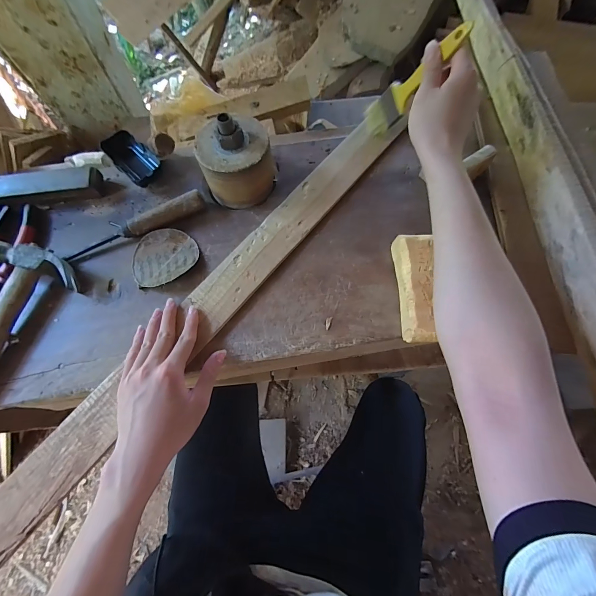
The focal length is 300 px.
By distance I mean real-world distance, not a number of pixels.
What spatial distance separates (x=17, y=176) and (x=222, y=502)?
59.1 centimetres

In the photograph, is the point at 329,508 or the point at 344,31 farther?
the point at 344,31

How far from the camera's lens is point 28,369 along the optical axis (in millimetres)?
369

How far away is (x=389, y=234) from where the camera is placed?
41.7 cm

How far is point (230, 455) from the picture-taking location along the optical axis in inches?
20.36

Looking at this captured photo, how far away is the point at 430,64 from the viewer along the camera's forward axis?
34.8 centimetres

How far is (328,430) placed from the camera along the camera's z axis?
3.368ft

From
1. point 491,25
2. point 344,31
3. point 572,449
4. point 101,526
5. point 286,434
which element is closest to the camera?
point 572,449

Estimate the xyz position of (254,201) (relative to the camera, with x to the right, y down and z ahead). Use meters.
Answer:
(-0.065, -0.144, 0.440)

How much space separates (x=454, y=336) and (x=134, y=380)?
1.089 ft

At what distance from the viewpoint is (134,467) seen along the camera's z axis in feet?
0.931

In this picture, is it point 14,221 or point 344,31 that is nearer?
point 14,221

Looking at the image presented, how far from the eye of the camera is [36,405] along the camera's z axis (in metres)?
0.377

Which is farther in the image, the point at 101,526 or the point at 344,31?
the point at 344,31

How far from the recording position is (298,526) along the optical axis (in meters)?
0.501

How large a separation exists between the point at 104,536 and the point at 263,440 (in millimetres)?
735

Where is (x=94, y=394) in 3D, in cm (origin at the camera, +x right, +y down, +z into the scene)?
(-23.9, 11.3, 34.9)

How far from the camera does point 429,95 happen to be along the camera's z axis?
0.335 m

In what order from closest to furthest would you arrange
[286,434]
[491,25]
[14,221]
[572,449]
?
[572,449]
[14,221]
[491,25]
[286,434]

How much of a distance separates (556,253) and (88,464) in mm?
596

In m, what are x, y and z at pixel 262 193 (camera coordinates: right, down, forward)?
(-0.053, -0.155, 0.442)

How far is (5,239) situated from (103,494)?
37.8 cm

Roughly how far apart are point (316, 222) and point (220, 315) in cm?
18.6
